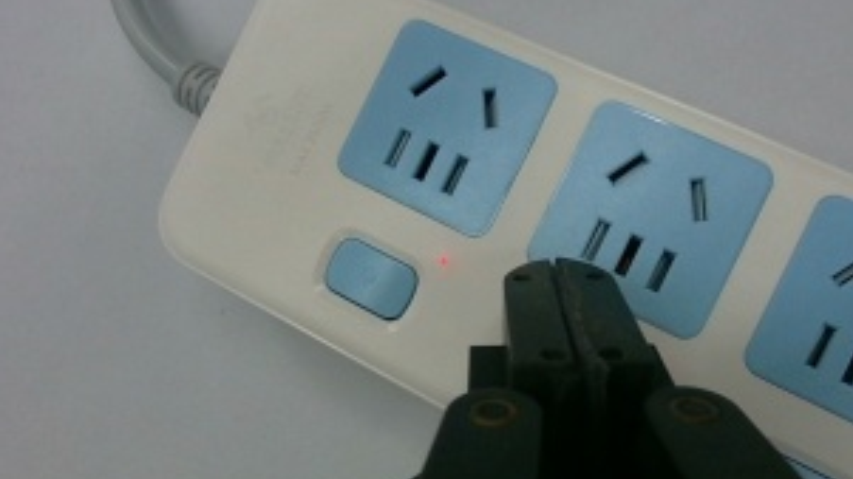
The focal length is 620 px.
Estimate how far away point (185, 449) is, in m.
0.152
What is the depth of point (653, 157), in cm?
11.0
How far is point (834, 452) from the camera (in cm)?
10.1
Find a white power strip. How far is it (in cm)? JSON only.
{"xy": [287, 143], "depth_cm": 12.3}
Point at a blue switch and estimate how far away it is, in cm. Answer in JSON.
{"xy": [372, 279], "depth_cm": 11.7}
